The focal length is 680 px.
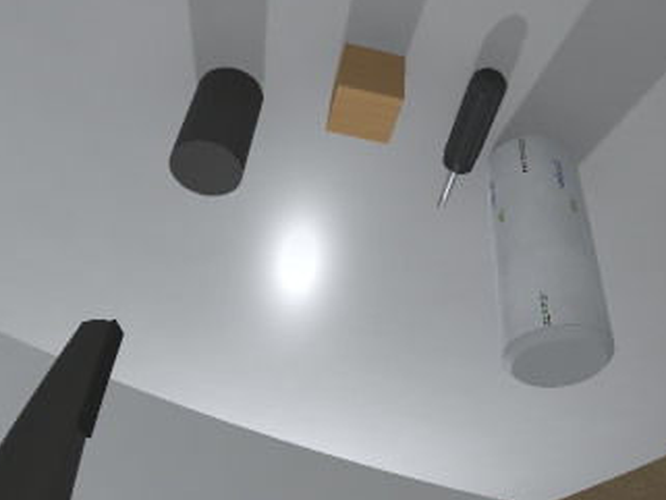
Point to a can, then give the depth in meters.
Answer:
(544,266), 0.301 meters

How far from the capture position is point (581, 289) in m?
0.292

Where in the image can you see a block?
(366, 94)

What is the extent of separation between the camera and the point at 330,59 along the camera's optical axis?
340 mm

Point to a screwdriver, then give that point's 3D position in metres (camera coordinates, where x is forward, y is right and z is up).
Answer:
(472, 125), at (0.340, 0.070, 0.064)

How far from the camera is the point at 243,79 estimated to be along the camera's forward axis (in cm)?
34.7

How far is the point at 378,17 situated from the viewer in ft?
1.043

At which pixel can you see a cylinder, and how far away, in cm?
(216, 133), 31.8 cm
